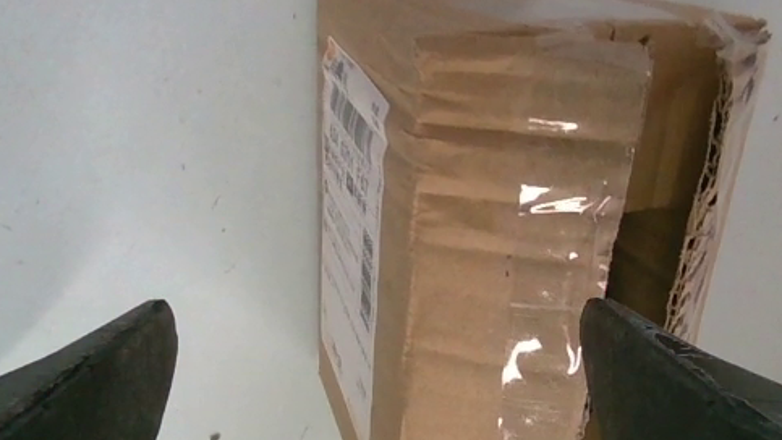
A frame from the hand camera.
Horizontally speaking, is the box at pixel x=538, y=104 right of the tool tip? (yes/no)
yes
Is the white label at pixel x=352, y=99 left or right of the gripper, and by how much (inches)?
0.3 inches left
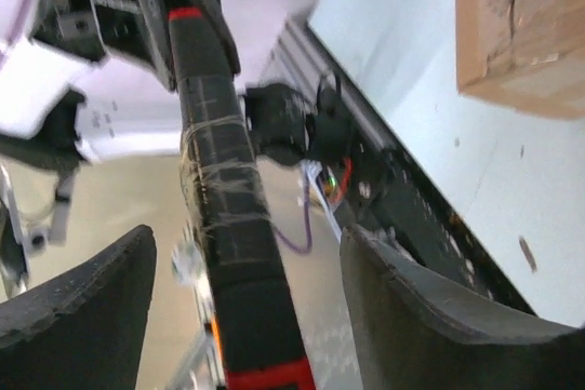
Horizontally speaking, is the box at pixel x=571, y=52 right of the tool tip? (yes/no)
yes
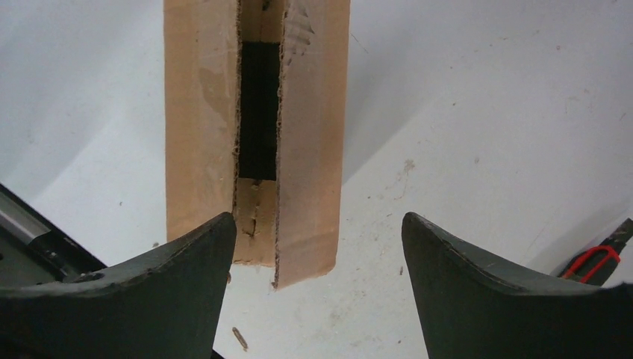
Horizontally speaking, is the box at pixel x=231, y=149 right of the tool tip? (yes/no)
no
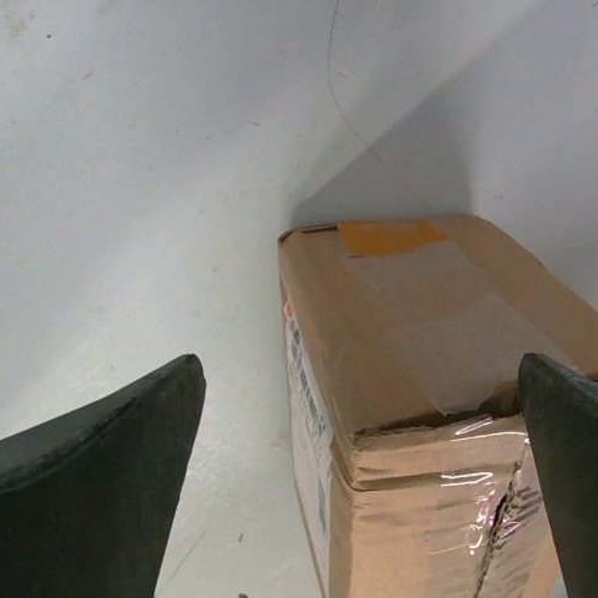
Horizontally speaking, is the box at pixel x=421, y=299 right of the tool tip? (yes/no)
yes
